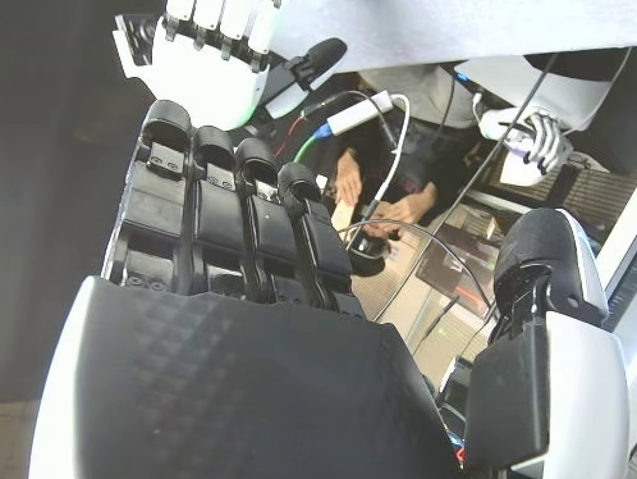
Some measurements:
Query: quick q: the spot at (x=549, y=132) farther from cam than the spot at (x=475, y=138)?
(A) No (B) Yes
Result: (A)
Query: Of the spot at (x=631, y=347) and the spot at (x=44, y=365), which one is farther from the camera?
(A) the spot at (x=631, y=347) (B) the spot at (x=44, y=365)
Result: (B)
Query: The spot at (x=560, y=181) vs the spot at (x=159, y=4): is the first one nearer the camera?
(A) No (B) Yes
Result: (A)
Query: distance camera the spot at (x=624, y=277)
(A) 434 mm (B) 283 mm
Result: (A)
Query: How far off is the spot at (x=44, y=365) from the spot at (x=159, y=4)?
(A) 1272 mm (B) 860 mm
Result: (B)
